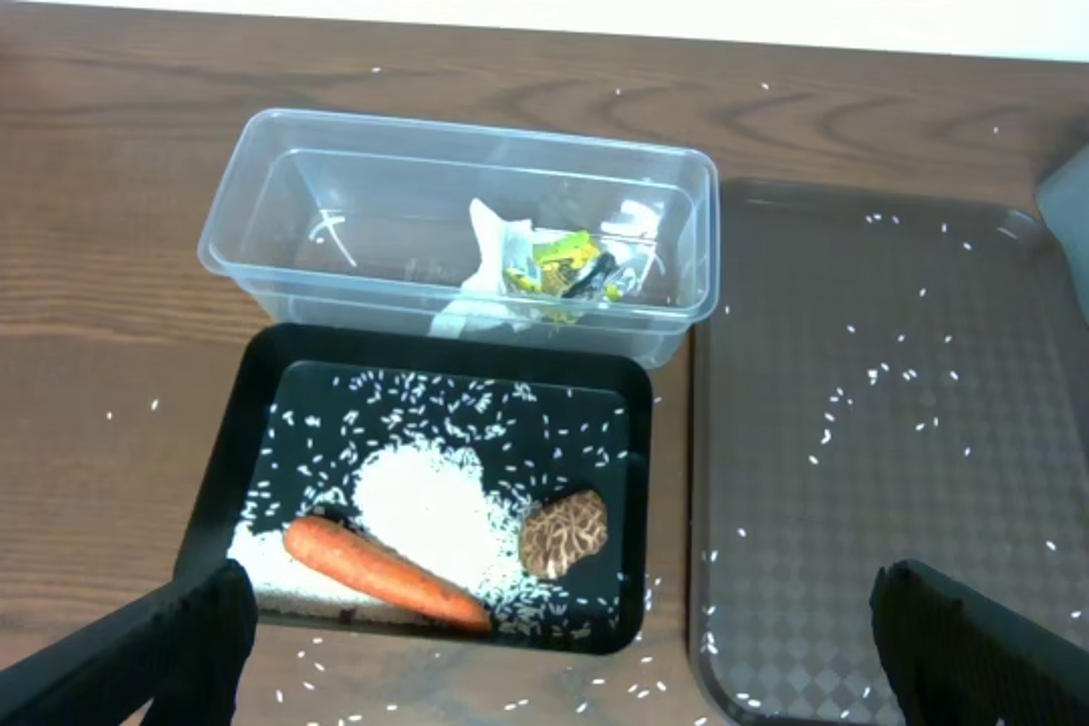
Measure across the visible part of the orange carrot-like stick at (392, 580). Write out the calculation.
Real size ≈ 13.6 cm
Edges: (288, 528), (490, 629)
Size in pixels = √((490 − 288)² + (629 − 528)²) = 226 px
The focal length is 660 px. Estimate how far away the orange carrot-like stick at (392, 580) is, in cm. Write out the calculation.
Depth = focal length × real size ÷ size in pixels = 660 × 13.6 ÷ 226 = 39.7 cm
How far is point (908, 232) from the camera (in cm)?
53.9
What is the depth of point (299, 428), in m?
0.448
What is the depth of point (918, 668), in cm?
8.6
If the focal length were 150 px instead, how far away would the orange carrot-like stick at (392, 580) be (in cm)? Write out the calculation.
Depth = focal length × real size ÷ size in pixels = 150 × 13.6 ÷ 226 = 9.0 cm
